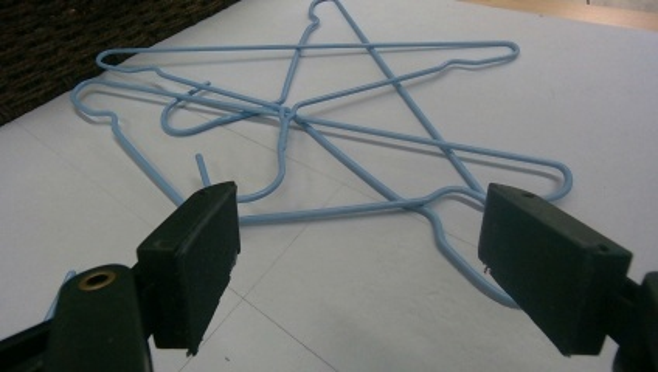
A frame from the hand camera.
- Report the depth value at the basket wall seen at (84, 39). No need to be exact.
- 12 inches
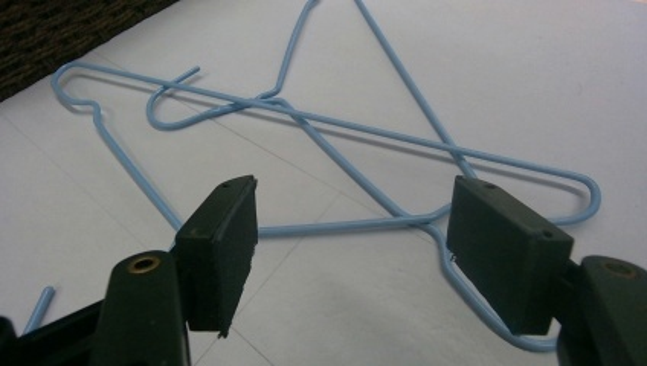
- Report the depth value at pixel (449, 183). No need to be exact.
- 8 inches
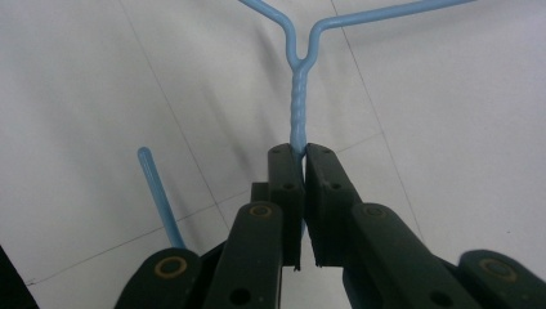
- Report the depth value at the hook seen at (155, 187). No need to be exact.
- 5 inches
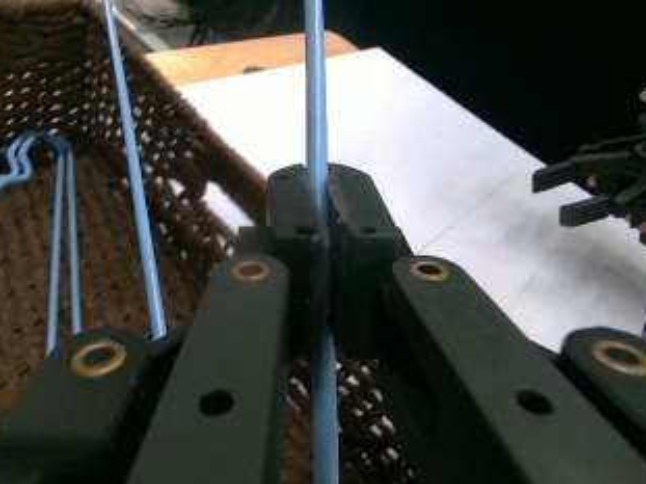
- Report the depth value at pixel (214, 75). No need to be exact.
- 21 inches
